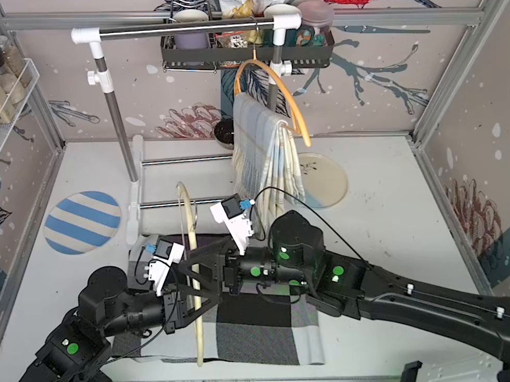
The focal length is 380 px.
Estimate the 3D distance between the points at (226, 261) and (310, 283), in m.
0.13
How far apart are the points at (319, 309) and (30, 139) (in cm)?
96.0
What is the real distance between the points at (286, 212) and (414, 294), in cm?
19.7
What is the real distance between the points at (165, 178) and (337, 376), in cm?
67.2
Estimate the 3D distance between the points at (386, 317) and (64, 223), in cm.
83.0
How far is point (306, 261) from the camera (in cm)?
53.5
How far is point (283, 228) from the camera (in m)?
0.54
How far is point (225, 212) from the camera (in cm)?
60.3
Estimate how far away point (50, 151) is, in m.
1.27
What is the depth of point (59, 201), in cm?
108.4
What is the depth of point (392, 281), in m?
0.51
